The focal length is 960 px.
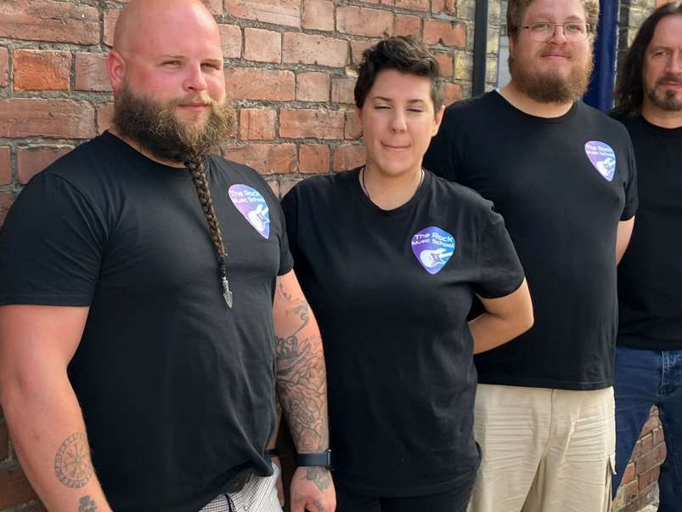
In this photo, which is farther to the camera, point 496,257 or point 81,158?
point 496,257

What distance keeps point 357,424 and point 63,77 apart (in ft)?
3.70

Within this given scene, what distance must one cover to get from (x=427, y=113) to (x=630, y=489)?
276 centimetres

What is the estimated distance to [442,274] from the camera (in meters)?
2.49

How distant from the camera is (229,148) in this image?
2559 millimetres

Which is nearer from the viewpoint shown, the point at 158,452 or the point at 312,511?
the point at 158,452

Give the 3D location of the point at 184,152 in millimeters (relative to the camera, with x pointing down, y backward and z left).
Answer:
(-223, -2058, 338)

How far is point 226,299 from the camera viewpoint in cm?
203

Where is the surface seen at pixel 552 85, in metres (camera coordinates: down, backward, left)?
(-0.51, -2.91, -0.63)

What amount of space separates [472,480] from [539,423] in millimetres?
350

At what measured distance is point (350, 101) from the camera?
297cm

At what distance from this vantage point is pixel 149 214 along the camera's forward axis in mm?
1951

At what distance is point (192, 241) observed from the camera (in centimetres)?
200

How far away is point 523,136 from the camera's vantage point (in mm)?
2907

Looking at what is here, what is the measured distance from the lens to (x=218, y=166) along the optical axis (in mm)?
2236

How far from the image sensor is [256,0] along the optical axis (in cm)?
256

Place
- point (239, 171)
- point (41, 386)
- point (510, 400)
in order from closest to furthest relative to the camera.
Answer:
point (41, 386)
point (239, 171)
point (510, 400)

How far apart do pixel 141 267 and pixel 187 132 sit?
322 mm

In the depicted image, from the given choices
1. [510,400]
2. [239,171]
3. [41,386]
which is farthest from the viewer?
[510,400]

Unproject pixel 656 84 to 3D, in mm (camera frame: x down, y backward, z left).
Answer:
(-579, -3313, -1064)

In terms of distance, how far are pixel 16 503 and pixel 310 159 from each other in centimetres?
130

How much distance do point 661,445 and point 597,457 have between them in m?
2.19
